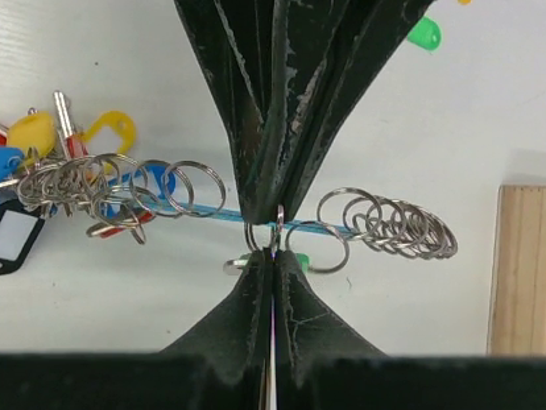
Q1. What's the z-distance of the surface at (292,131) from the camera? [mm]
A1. ~132 mm

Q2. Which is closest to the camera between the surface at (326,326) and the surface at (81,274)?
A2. the surface at (326,326)

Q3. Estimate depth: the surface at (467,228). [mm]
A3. ~436 mm

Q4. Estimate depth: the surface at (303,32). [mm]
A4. ~111 mm

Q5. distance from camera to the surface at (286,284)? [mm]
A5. ~114 mm

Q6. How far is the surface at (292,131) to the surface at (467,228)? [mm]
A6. ~346 mm

